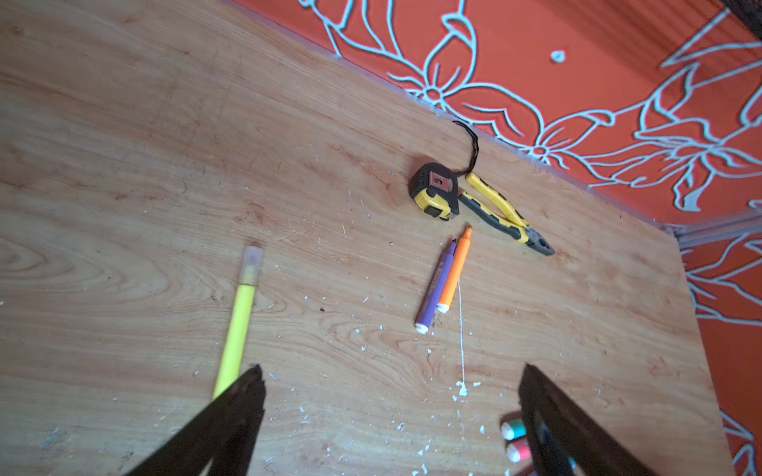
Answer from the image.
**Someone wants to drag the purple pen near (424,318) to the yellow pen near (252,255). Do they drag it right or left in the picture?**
left

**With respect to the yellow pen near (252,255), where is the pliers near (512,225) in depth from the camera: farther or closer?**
farther

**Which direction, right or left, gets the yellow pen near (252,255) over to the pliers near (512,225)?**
right

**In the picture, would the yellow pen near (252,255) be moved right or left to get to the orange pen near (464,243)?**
right

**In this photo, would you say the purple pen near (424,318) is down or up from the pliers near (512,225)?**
down

